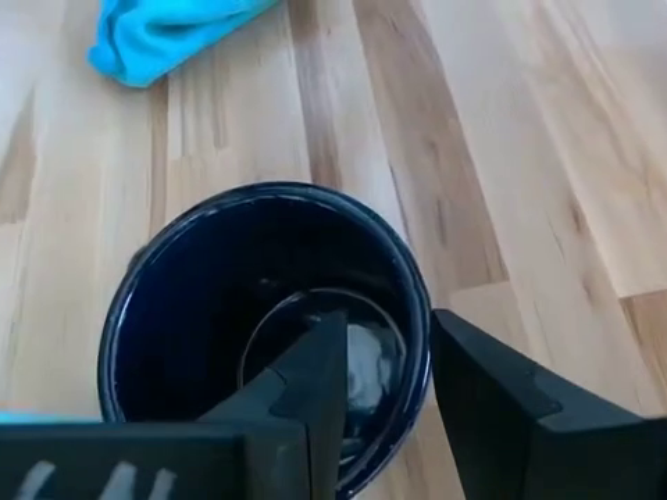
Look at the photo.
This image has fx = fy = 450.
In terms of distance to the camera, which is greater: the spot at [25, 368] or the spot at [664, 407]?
The spot at [25, 368].

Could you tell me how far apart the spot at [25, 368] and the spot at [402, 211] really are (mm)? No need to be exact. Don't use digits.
Two hundred eighteen millimetres.

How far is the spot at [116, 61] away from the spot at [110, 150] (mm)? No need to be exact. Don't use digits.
Fifty-seven millimetres.

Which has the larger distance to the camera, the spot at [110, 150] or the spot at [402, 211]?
The spot at [110, 150].

